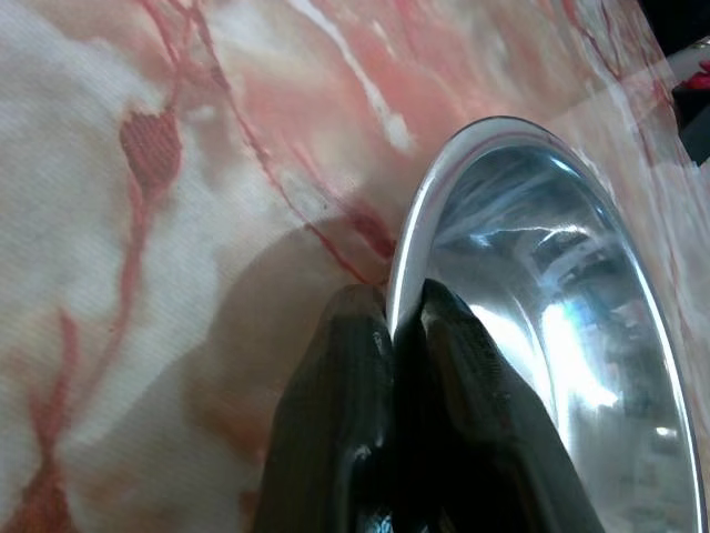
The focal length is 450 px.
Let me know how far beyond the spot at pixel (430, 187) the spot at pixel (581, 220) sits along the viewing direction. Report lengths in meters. 0.065
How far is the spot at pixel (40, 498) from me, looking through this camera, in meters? 0.076
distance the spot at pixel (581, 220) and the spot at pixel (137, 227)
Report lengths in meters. 0.161
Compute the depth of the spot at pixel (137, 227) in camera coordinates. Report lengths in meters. 0.100
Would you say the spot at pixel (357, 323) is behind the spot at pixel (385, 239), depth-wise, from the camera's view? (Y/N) N
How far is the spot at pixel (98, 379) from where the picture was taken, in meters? 0.086
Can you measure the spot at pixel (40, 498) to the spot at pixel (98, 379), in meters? 0.021
